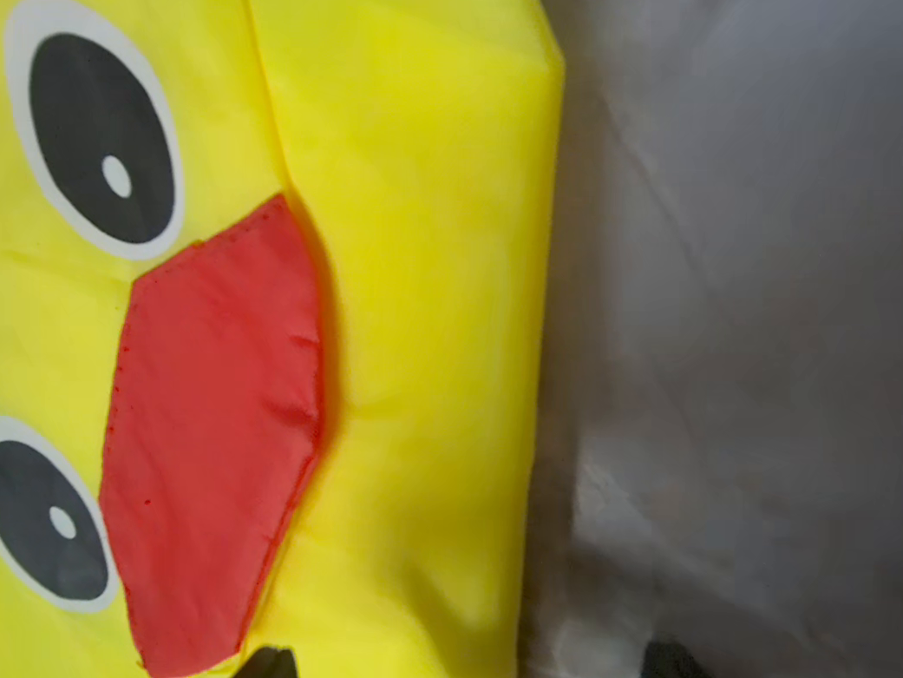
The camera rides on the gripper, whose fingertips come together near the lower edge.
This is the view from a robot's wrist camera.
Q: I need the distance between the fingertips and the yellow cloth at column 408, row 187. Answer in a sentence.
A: The gap between the jaw tips and the yellow cloth at column 408, row 187 is about 74 mm.
